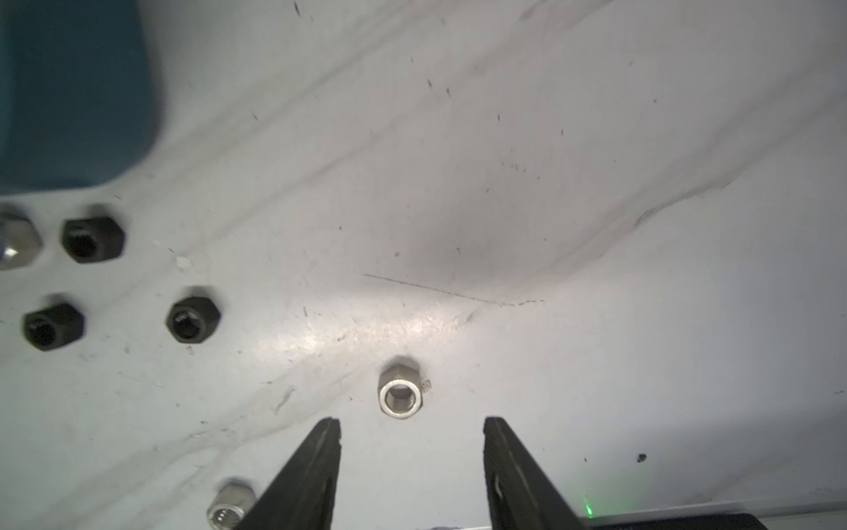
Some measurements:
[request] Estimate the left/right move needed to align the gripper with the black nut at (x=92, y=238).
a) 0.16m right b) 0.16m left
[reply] b
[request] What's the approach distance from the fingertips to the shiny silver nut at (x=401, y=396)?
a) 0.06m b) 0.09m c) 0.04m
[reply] a
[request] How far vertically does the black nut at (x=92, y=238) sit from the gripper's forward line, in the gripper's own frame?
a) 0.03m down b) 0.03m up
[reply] b
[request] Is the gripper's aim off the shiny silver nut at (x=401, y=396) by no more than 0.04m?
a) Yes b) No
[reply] b
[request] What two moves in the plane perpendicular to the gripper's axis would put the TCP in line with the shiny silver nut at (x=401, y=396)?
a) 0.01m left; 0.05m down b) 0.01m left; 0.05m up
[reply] a
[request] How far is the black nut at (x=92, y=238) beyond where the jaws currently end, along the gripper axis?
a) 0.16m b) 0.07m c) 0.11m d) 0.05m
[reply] b
